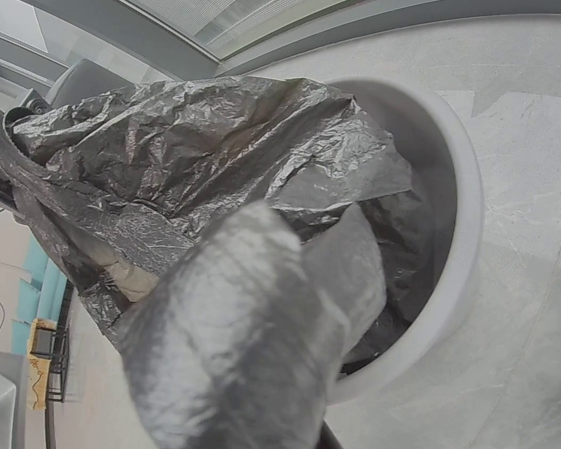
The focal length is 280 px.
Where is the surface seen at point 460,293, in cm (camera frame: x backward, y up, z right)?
(-9.8, -2.7, 7.3)

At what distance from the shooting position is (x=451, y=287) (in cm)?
9.9

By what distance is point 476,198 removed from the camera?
0.101 meters

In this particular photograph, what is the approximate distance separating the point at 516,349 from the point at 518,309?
4.2 centimetres

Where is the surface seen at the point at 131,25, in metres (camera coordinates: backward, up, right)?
(-0.810, 0.742, -0.542)

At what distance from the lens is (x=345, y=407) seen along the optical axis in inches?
12.89

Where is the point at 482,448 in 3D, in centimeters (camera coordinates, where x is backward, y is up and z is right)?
(-20.0, -23.5, 22.0)

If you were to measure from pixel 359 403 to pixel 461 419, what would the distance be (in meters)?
0.133

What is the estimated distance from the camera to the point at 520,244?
0.821ft

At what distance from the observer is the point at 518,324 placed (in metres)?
0.227

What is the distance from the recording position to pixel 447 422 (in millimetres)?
238

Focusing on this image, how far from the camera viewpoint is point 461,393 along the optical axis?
0.243 m

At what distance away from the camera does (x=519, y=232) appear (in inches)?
10.03

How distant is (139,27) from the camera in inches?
32.60
